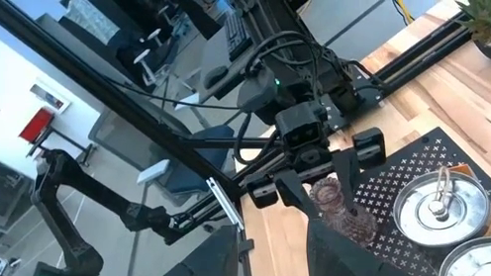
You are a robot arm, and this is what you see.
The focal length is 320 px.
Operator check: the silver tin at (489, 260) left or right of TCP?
The answer is right.
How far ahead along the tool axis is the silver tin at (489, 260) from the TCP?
Roughly 10.7 cm.
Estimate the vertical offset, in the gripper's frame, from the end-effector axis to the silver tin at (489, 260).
Move 8.5 cm down.
